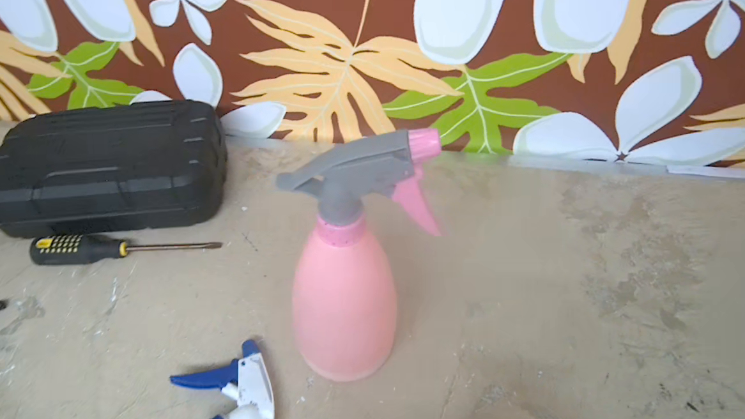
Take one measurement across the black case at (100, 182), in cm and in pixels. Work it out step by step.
True span: about 14.2 cm
Endpoints: (94, 108), (104, 231)
Span in the image = sqrt((104 - 94)^2 + (231 - 108)^2) = 123 px
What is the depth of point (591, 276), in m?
0.386
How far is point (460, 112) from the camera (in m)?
0.493
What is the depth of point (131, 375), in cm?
36.9
